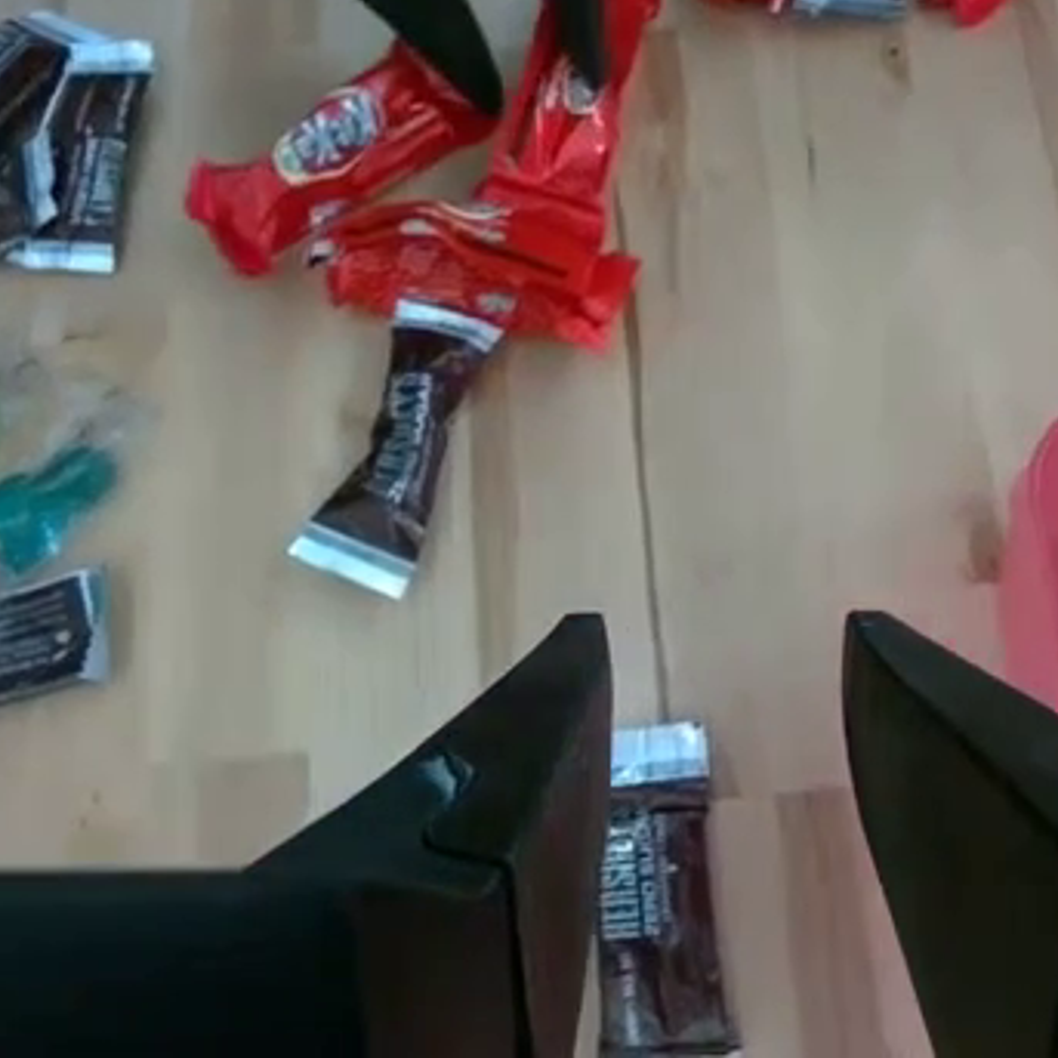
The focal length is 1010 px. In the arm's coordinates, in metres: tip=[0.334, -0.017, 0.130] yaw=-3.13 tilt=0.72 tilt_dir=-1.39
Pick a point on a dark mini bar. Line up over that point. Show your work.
Dark mini bar: at (658, 936)
Spot straight below the gripper: (781, 765)
Gap right in the image ≈ -0.028 m
Gap up in the image ≈ -0.037 m
Image right, in the arm's axes = (cos(yaw), sin(yaw)) = (cos(-3.13), sin(-3.13)) = (-1.000, -0.012)
Image up, in the arm's axes = (-sin(yaw), cos(yaw)) = (0.012, -1.000)
Move = gap right · image right + gap up · image up = -0.028 · (-1.000, -0.012) + (-0.037) · (0.012, -1.000) = (0.028, 0.037) m
Goal = tip + move = (0.334, -0.017) + (0.028, 0.037) = (0.362, 0.020) m
Distance to move = √(0.028² + 0.037²) = 0.046 m
Already lined up (within 0.02 m)? 0.046 ≥ 0.02, so no
